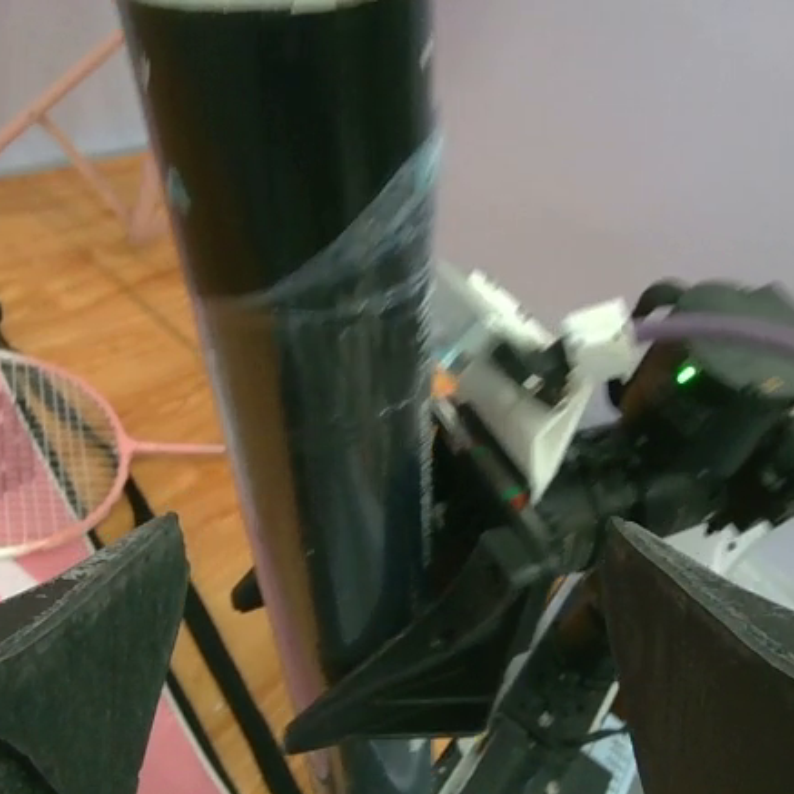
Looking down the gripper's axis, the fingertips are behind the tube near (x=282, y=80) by 65 millimetres.
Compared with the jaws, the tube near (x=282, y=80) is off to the left.
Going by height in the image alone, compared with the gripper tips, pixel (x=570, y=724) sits lower.
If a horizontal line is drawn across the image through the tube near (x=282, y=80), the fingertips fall below it.
